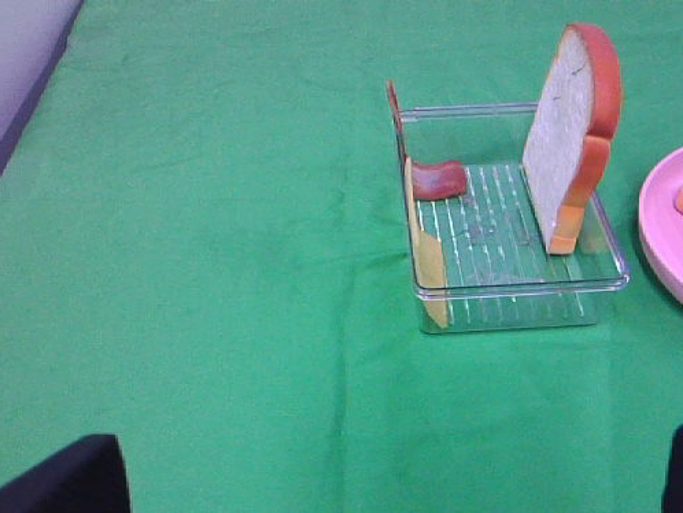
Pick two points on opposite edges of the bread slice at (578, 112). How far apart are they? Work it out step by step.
Actual size ~ 13.7 cm
Opposite edges: (541, 230), (604, 32)
Apparent size = sqrt((604 - 541)**2 + (230 - 32)**2) = 208 px
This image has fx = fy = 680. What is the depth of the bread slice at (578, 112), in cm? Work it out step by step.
Distance = focal length * actual size / apparent size = 680 * 13.7 / 208 = 44.8 cm
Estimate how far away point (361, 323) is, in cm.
45.1
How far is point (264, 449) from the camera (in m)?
0.391
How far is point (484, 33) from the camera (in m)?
0.694
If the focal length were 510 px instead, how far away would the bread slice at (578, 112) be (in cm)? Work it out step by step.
Distance = focal length * actual size / apparent size = 510 * 13.7 / 208 = 33.6 cm
